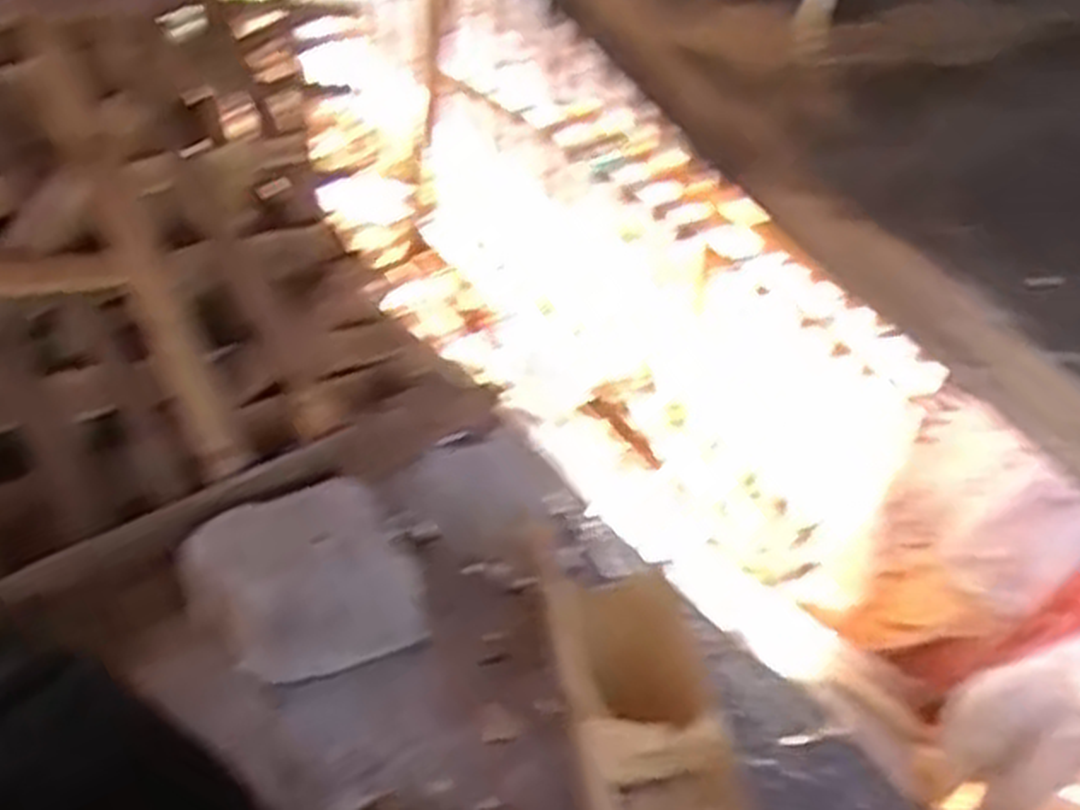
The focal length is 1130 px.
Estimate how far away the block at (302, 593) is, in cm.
78.7
